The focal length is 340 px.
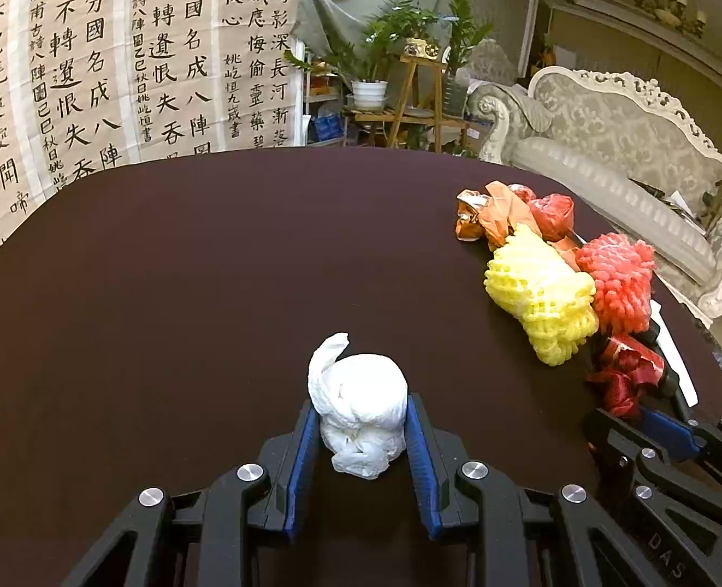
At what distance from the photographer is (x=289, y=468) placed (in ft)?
0.254

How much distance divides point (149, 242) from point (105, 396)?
0.464 feet

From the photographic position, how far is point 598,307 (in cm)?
15.0

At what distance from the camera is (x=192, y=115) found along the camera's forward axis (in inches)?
33.47

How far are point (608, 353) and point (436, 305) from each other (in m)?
0.108

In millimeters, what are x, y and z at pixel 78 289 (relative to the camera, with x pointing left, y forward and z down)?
(206, 180, -9)

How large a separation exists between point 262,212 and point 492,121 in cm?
174.9

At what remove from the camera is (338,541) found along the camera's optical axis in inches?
3.74

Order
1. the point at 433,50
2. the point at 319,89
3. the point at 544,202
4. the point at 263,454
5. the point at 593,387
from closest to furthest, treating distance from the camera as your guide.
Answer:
the point at 263,454 → the point at 593,387 → the point at 544,202 → the point at 433,50 → the point at 319,89

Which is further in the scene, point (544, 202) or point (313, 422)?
point (544, 202)

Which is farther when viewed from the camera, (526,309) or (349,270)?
(349,270)

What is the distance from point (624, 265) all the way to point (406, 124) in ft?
4.775

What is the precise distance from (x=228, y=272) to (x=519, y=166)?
176.1cm

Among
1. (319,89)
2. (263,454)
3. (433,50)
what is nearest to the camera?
(263,454)

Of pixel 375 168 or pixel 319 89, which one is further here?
pixel 319 89

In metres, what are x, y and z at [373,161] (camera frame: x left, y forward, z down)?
(-0.014, 0.375, -0.157)

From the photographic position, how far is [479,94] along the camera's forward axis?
60.56 inches

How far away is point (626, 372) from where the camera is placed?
0.134 m

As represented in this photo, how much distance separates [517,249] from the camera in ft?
0.586

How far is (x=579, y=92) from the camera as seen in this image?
1.566 m

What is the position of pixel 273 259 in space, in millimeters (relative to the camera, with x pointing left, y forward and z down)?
(57, 213, -23)

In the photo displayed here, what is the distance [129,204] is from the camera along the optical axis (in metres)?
0.278

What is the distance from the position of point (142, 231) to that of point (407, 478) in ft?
0.879
